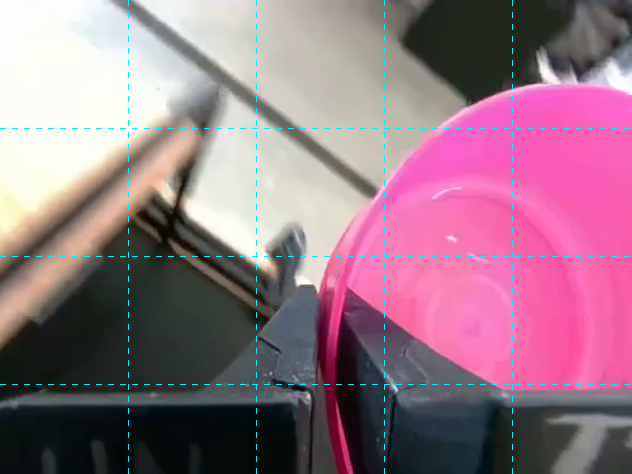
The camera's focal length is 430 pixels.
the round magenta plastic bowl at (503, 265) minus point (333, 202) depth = -4.8 feet
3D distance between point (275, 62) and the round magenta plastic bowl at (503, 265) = 6.1 feet
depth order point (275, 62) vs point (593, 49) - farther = point (593, 49)
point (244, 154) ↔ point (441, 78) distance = 4.7 feet
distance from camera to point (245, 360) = 0.2 feet
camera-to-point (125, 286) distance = 1.0 feet
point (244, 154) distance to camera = 5.0 feet
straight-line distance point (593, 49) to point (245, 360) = 10.8 feet
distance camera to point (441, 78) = 7.9 feet
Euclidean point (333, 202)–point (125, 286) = 4.4 feet
